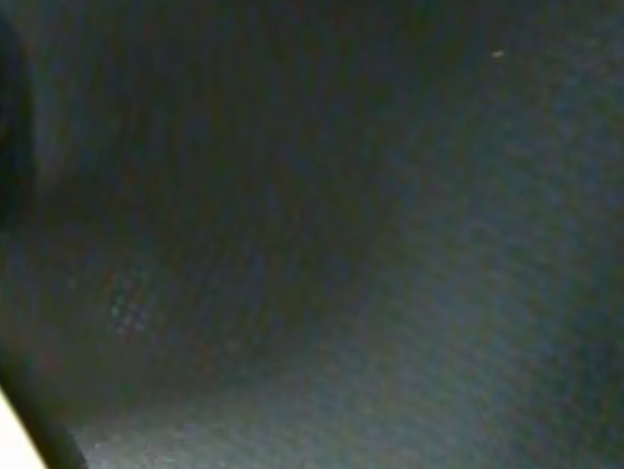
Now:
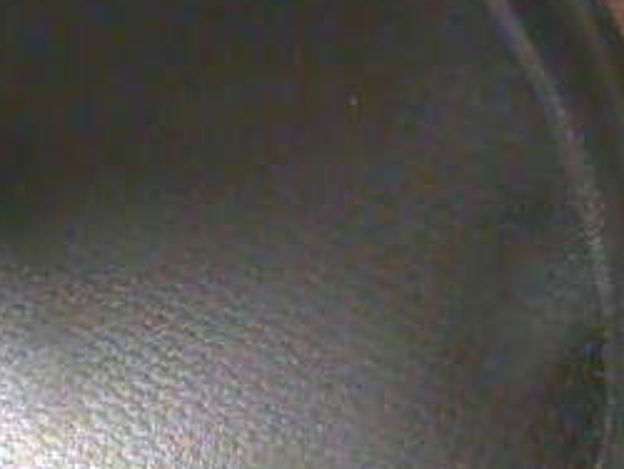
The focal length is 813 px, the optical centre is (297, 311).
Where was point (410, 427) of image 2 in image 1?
[528, 406]
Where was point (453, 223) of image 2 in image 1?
[596, 190]
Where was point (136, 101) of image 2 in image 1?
[249, 41]
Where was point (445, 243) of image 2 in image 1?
[586, 211]
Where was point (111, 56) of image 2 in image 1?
out of view
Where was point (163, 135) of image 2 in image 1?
[277, 80]
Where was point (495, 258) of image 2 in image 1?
out of view
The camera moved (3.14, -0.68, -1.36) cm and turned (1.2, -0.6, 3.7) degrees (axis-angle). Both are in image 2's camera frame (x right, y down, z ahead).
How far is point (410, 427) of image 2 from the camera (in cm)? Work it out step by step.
Same point in image 1: (528, 406)
Lens distortion: small
Without the rotation = (528, 406) rotated by (-1.2, 0.6, -3.7) degrees = (544, 408)
Shift in x = 544 - 410 = 134 px
Pixels from centre = 544 - 297 = 247 px
Depth = (focal length · move right - pixels from centre · move ahead) / shift = (813 · 3.14 - 247 · (-1.36)) / 134 = (2552.82 - (-335.92)) / 134 = 2888.74 / 134 = 21.6 cm
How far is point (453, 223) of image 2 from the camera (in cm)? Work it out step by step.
Same point in image 1: (596, 190)
Lens distortion: small
Without the rotation = (596, 190) rotated by (-1.2, 0.6, -3.7) degrees = (597, 188)
Shift in x = 597 - 453 = 144 px
Pixels from centre = 597 - 297 = 300 px
Depth = (focal length · move right - pixels from centre · move ahead) / shift = (813 · 3.14 - 300 · (-1.36)) / 144 = (2552.82 - (-408)) / 144 = 2960.82 / 144 = 20.6 cm
